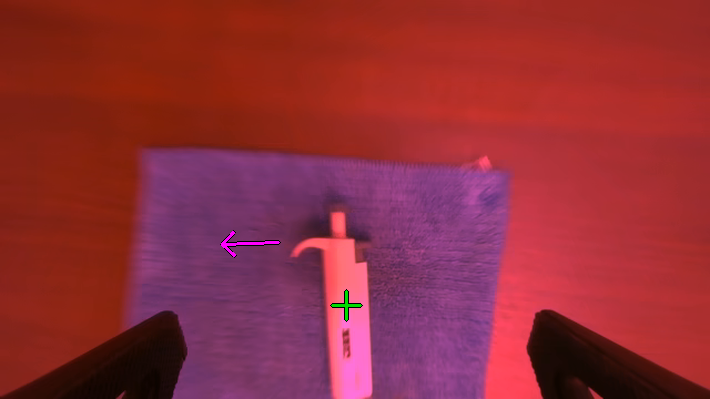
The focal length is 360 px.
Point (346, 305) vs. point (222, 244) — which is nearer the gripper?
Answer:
point (346, 305)
